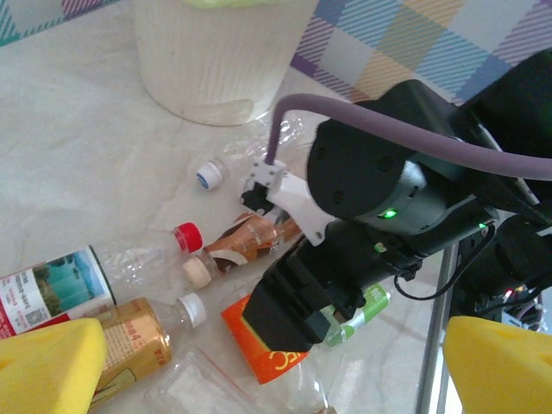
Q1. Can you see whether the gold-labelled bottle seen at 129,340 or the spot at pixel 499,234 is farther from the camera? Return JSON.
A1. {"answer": "spot at pixel 499,234"}

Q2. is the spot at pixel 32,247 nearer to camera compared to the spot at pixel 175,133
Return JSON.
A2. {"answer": true}

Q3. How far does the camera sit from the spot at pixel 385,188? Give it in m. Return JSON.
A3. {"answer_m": 0.142}

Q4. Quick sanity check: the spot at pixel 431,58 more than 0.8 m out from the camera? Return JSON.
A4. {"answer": false}

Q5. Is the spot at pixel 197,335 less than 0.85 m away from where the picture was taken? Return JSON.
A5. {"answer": true}

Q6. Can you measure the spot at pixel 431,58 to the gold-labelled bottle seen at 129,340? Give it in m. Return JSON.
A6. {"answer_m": 0.656}

